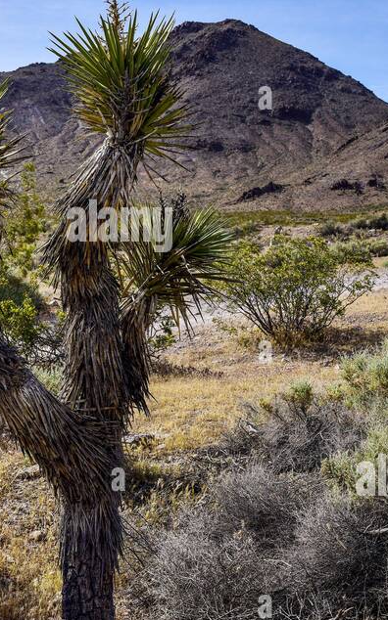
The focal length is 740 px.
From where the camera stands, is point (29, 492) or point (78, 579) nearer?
point (78, 579)

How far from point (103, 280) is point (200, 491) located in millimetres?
4409

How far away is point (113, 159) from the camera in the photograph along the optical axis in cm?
458

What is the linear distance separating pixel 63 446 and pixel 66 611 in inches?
48.9

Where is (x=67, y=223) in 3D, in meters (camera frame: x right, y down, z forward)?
(-0.80, -0.54, 4.53)

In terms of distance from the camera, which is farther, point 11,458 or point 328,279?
point 328,279

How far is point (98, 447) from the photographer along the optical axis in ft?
15.9

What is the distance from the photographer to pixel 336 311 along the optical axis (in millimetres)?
16168

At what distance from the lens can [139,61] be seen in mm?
4641

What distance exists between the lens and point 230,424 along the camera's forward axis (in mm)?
9944

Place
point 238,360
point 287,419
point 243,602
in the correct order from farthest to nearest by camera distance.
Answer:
point 238,360 > point 287,419 > point 243,602

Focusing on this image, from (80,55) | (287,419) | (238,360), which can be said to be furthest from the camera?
(238,360)

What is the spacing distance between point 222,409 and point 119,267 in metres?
5.90

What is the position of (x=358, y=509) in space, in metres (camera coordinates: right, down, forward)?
(1.33, 1.64, 6.33)

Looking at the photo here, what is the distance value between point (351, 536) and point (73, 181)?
3.58 meters

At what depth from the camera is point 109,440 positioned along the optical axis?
16.2 feet

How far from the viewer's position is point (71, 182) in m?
4.74

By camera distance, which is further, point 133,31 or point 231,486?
point 231,486

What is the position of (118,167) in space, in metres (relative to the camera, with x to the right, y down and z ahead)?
(-0.48, -0.90, 4.57)

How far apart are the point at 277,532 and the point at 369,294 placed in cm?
1630

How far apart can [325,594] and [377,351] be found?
7890 mm

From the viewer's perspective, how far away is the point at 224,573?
19.9 feet

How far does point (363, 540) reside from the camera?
6084 mm
